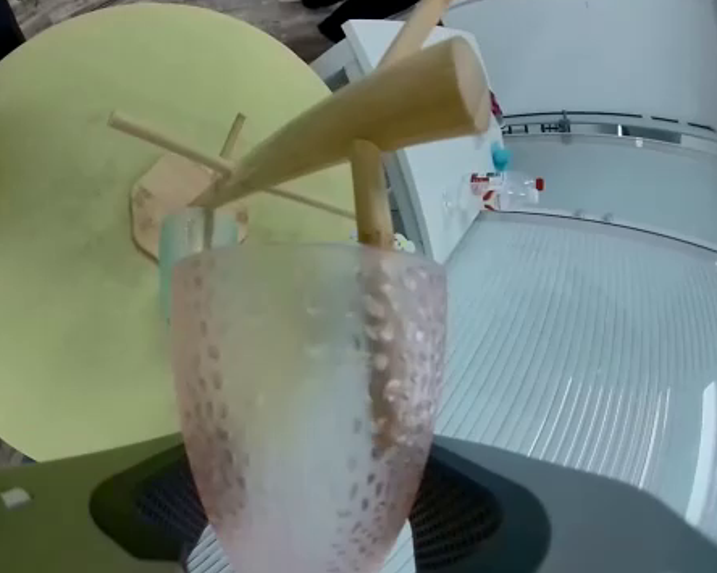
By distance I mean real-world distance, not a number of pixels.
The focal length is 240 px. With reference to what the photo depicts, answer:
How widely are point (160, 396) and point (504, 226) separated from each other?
103.2 cm

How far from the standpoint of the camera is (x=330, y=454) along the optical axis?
0.147 ft

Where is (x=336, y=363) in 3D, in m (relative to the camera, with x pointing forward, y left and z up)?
(0.046, 0.004, -0.015)

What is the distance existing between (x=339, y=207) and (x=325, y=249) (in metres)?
0.432

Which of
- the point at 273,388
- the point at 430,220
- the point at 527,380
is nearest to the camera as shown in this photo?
the point at 273,388

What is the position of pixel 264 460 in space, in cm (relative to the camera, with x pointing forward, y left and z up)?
(4.2, 1.9, -3.8)

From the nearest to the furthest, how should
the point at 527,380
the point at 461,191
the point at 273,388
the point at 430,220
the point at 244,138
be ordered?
the point at 273,388 → the point at 244,138 → the point at 527,380 → the point at 430,220 → the point at 461,191

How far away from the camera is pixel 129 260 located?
0.729 ft

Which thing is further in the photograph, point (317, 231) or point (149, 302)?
point (317, 231)

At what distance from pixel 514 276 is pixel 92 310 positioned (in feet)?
2.848

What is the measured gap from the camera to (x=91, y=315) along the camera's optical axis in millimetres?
192

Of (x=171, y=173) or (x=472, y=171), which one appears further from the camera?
(x=472, y=171)

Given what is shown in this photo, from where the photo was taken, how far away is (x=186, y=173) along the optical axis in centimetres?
24.7

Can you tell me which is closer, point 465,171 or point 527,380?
point 527,380

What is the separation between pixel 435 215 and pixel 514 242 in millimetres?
323

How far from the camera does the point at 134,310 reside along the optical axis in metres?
0.234

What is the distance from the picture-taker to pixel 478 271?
692 mm

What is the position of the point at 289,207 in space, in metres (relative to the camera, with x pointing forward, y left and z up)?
(0.377, 0.108, 0.130)

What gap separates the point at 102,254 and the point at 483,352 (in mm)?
677

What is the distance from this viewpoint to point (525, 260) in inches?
25.79

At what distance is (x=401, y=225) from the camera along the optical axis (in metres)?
0.677

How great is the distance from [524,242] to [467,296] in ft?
0.941

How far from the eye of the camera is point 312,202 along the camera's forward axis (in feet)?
1.289
